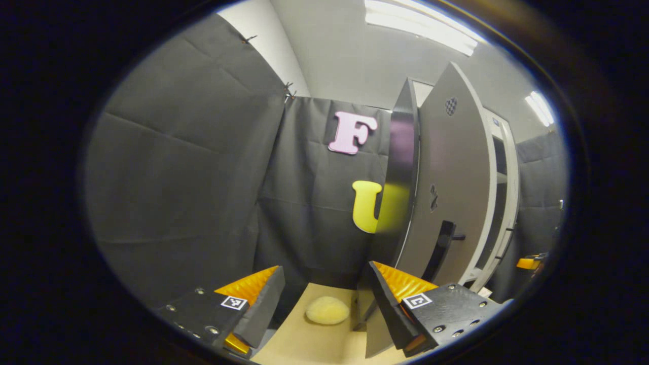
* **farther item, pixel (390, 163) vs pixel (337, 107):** pixel (337, 107)
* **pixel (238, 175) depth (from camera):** 70.3 cm
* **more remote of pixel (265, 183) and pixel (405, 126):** pixel (265, 183)
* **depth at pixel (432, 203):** 28.0 cm
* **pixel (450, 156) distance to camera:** 22.8 cm
